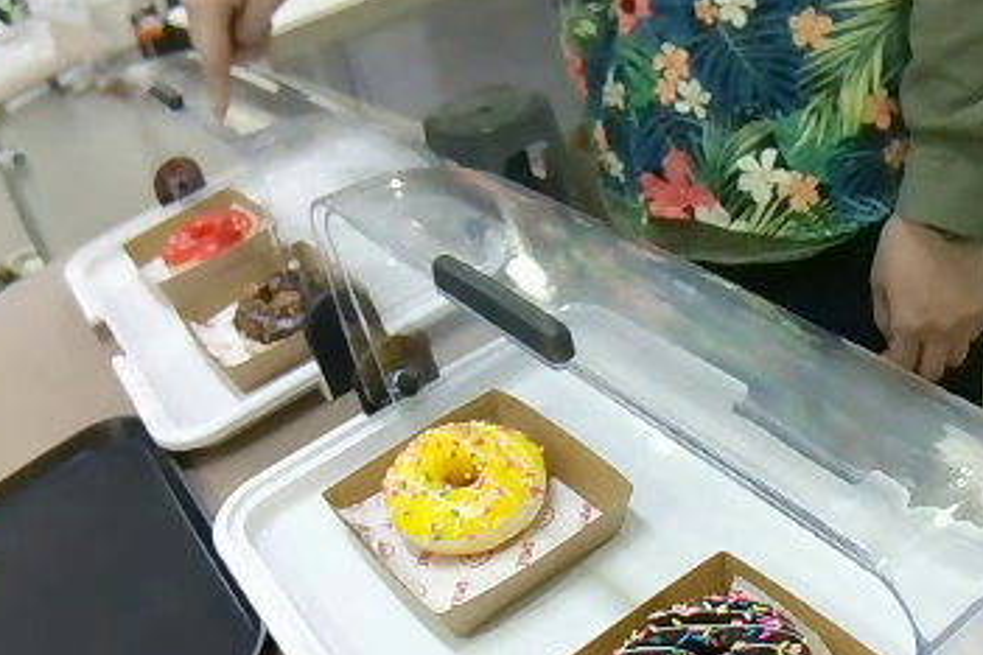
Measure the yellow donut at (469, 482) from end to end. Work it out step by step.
Physical size ≈ 9.3 cm
Opposite edges: (385, 489), (544, 489)
Size in the image = 544 - 385 = 159 px
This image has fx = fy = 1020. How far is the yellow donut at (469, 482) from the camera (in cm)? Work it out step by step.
Distance from the camera = focal length × physical size / size in the image = 1020 × 9.3 / 159 = 59.7 cm
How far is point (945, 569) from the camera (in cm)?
31.0
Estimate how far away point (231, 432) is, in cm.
67.9
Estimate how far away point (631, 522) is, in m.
0.56
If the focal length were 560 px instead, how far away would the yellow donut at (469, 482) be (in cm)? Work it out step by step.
Distance from the camera = focal length × physical size / size in the image = 560 × 9.3 / 159 = 32.8 cm
